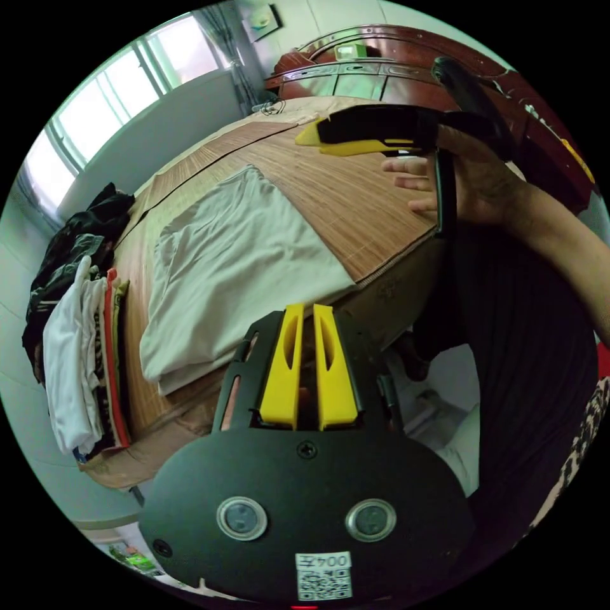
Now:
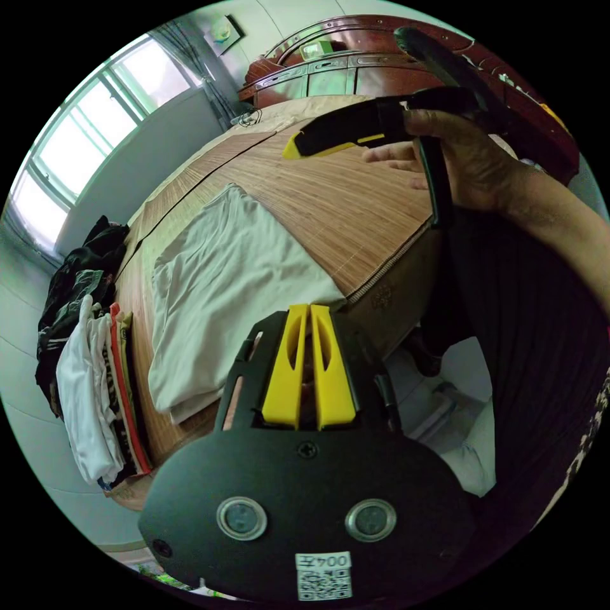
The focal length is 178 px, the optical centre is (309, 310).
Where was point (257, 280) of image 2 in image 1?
[267, 257]
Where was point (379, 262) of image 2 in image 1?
[387, 256]
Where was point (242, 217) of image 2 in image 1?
[257, 198]
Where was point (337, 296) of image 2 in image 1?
[345, 283]
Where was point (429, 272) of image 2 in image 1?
[430, 274]
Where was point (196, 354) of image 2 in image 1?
[196, 322]
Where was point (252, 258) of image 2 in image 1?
[264, 236]
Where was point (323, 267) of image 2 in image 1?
[334, 253]
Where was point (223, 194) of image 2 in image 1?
[241, 173]
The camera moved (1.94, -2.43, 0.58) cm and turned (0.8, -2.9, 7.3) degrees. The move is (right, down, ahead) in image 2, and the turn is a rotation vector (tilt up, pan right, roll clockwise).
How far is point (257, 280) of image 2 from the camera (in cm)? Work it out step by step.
In image 1: (267, 257)
Lens distortion: small
Corrected for the turn = (267, 257) rotated by (-0.8, 2.9, -7.3) degrees = (270, 265)
Shift in y = 265 - 280 = -15 px
Pixels from centre = 265 - 310 = -45 px
Depth = (focal length · move down - pixels from centre · move ahead) / shift = (178 · (-2.43) - (-45) · 0.58) / (-15) = (-432.54 - (-26.1)) / (-15) = -406.44 / (-15) = 27.1 cm
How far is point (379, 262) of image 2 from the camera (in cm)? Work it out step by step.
In image 1: (387, 256)
Lens distortion: too large to triangulate
Depth ≈ 22.4 cm
